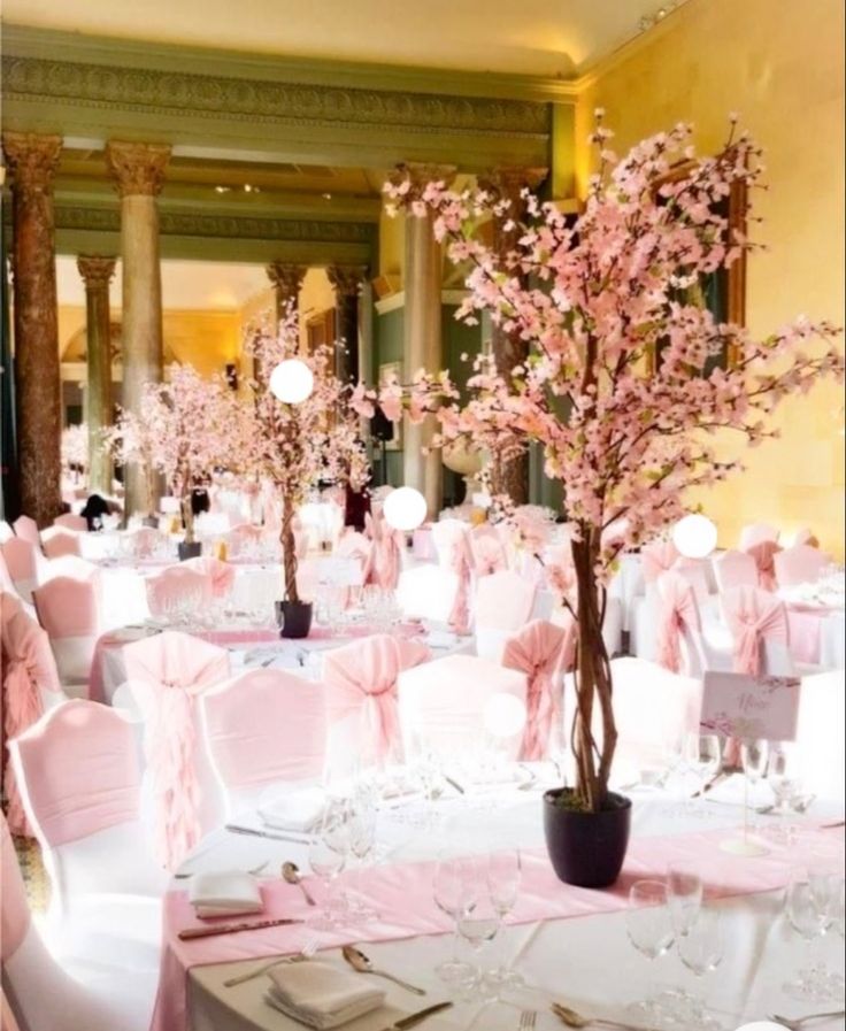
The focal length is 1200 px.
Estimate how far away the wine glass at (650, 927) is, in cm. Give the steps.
Edge pixels: (639, 879), (656, 962)
Physical span ≈ 13.1 cm
Span in the image = sqrt((656 - 639)^2 + (962 - 879)^2) = 85 px
Distance = focal length * physical span / span in the image = 1200 * 13.1 / 85 = 184.9 cm
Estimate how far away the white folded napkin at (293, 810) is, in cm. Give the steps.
Edge pixels: (257, 810), (325, 810)
Physical span ≈ 15.1 cm
Span in the image = 325 - 257 = 68 px
Distance = focal length * physical span / span in the image = 1200 * 15.1 / 68 = 266.5 cm
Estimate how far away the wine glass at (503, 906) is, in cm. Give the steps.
Edge pixels: (504, 853), (504, 985)
Physical span ≈ 21.4 cm
Span in the image = 985 - 853 = 132 px
Distance = focal length * physical span / span in the image = 1200 * 21.4 / 132 = 194.5 cm
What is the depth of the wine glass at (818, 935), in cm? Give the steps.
Edge pixels: (814, 871), (813, 999)
Physical span ≈ 20.0 cm
Span in the image = sqrt((814 - 813)^2 + (999 - 871)^2) = 128 px
Distance = focal length * physical span / span in the image = 1200 * 20.0 / 128 = 187.5 cm
